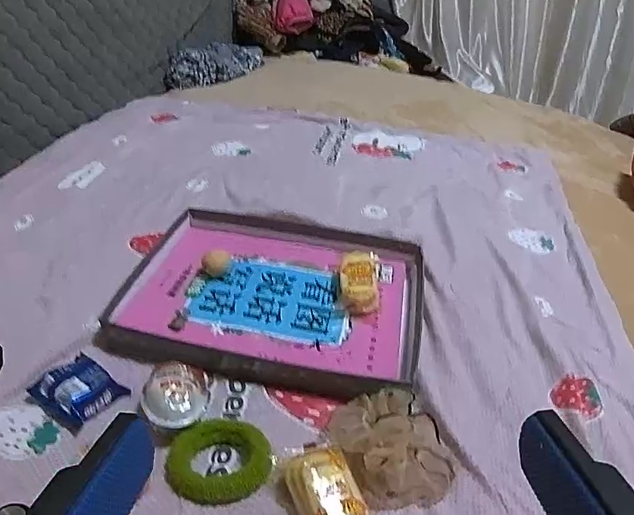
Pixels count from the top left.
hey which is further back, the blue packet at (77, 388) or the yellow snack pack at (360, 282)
the yellow snack pack
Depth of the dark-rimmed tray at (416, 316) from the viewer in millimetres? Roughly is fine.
about 467 mm
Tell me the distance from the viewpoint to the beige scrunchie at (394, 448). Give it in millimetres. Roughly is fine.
about 302 mm
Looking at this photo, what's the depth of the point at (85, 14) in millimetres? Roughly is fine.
about 923 mm
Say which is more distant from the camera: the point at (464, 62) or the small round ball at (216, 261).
the point at (464, 62)
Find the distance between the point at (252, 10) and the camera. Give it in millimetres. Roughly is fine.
about 1720 mm
